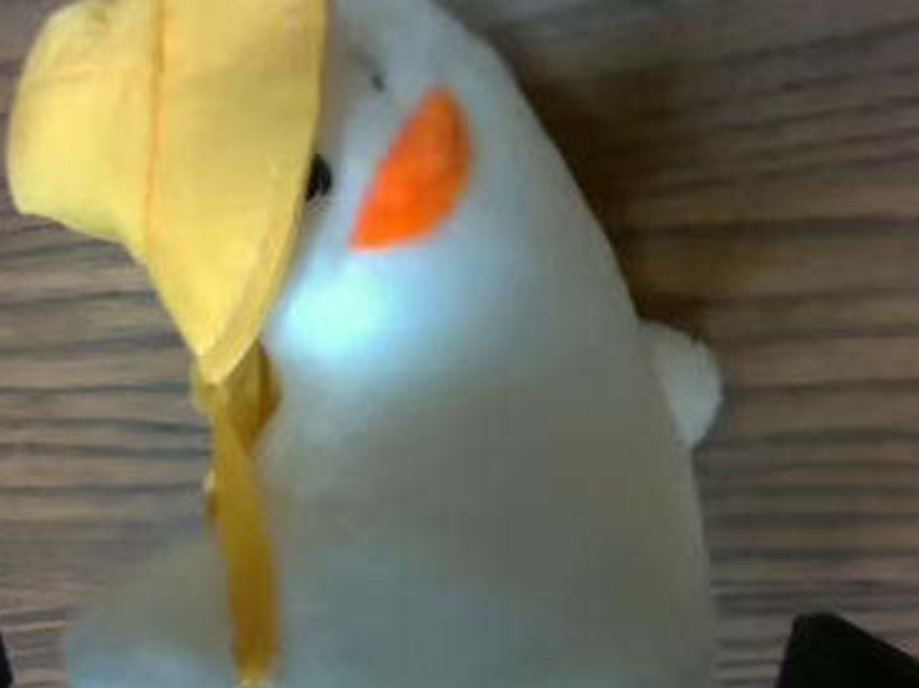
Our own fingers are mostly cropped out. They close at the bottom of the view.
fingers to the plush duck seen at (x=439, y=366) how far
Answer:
approx. 4 cm
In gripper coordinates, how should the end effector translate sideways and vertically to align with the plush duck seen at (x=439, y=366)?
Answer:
right: 1 cm, up: 4 cm
